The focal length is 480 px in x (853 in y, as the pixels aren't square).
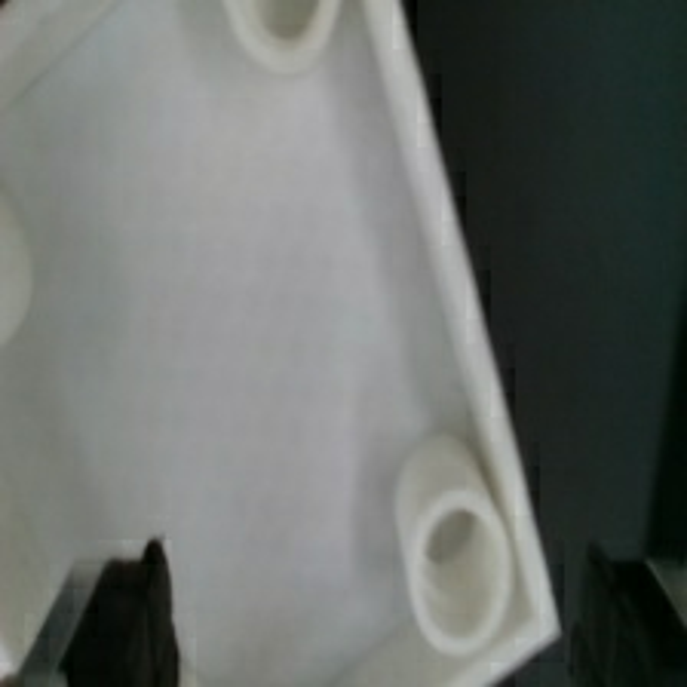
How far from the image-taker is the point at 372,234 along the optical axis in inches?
6.64

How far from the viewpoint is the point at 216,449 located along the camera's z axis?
177 millimetres

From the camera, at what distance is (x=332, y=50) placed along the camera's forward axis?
0.162 m

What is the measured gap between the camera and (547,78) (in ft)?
0.555

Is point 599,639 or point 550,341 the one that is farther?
point 550,341

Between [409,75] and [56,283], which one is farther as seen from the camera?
[56,283]

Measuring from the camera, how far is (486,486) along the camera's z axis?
0.173 metres

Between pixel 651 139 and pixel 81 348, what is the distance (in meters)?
0.207

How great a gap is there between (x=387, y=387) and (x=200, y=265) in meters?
0.071

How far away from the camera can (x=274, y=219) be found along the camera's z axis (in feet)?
0.548

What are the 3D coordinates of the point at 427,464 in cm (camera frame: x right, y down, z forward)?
(2.9, 2.6, 17.5)

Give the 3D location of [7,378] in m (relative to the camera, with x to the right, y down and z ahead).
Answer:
(-0.120, 0.008, 0.170)

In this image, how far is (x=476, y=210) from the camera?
0.174 m

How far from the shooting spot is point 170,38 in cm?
16.1

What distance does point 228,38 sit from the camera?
6.36 inches

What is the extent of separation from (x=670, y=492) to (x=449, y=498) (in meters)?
0.099

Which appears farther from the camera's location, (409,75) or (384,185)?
(384,185)

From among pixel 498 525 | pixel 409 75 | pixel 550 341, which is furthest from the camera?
pixel 550 341

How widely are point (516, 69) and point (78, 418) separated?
0.169 metres

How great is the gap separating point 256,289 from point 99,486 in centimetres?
7.1

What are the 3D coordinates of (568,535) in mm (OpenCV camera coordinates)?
(88, 44, 195)

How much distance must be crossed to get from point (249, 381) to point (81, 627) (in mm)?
105

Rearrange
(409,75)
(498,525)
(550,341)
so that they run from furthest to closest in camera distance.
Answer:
(550,341), (498,525), (409,75)
